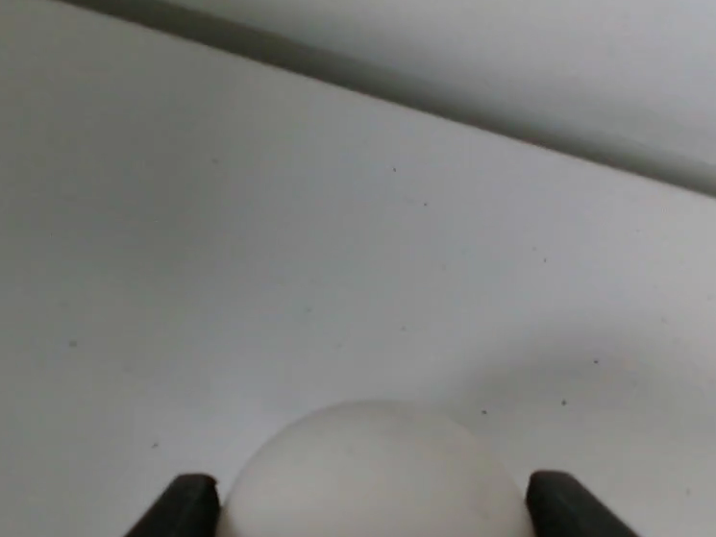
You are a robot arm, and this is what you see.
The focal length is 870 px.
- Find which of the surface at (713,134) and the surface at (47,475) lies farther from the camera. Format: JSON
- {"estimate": "surface at (713,134)"}
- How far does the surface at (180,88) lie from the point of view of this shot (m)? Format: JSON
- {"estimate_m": 0.154}
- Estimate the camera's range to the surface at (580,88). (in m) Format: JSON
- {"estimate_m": 0.162}
